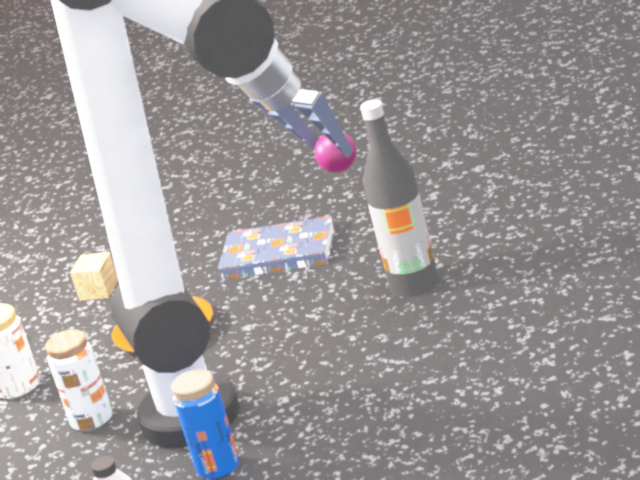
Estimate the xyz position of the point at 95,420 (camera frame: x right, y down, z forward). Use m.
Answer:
(-0.318, 0.255, 2.760)

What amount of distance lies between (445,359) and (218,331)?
39.5 cm

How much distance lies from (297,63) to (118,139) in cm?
132.8

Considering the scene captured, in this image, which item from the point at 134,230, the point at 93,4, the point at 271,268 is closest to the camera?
the point at 93,4

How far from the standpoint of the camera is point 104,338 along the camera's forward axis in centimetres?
300.0

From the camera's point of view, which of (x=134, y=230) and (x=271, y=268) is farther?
(x=271, y=268)

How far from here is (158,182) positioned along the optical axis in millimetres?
2559

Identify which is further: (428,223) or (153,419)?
(428,223)

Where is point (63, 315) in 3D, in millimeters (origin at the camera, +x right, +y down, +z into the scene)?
(-407, 120, 3098)

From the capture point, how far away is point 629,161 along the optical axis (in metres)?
3.110

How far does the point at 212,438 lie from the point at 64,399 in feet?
0.975

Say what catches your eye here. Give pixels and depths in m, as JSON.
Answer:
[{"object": "bottle", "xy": [396, 211], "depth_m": 2.827}, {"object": "ball", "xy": [333, 155], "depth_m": 2.632}]

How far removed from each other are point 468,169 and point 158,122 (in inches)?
28.93

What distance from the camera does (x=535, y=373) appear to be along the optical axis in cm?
263.5

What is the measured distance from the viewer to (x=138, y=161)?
2.518m

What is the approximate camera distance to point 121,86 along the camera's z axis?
8.110ft

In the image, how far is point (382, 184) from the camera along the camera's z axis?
110.62 inches

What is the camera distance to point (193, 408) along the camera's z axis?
253.1 cm
